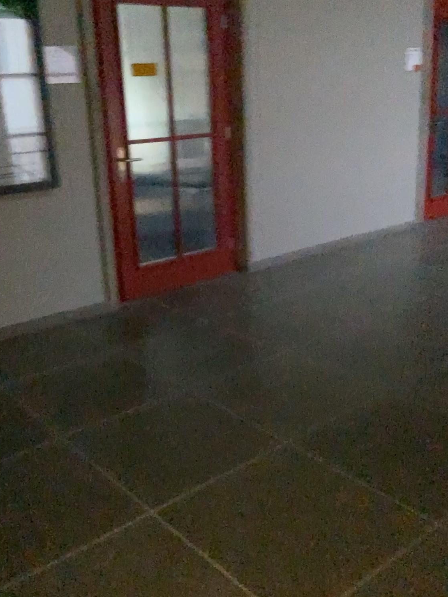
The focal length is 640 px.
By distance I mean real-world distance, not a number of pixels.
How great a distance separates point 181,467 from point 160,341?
1336mm

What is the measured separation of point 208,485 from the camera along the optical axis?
7.89 ft

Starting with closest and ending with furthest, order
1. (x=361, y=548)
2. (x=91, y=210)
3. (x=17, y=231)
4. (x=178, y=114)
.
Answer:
(x=361, y=548)
(x=17, y=231)
(x=91, y=210)
(x=178, y=114)

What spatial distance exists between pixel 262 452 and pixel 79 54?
8.81ft

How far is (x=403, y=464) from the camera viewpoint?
2494 mm

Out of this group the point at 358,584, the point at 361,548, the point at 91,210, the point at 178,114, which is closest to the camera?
the point at 358,584

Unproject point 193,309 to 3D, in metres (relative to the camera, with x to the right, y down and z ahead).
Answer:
(-0.20, 0.07, 4.31)

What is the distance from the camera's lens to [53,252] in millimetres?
4073

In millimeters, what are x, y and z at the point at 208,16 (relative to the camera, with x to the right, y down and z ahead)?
(-112, -2061, 4599)

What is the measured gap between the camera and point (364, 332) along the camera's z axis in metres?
3.82

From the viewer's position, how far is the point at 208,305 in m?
4.36

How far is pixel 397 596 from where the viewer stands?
187 centimetres

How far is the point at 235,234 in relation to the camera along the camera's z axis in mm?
4987

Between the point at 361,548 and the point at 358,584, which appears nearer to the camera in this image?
the point at 358,584

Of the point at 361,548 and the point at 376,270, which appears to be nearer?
the point at 361,548

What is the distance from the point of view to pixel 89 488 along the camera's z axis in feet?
7.86

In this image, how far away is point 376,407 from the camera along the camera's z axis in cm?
294

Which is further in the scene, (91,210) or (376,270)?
(376,270)

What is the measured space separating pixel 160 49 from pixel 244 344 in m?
2.18

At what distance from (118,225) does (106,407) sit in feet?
5.61

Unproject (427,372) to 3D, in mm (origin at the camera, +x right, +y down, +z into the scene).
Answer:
(1026, 370, 3286)

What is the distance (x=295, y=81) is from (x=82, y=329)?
2.53 m

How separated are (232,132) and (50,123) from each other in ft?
5.04
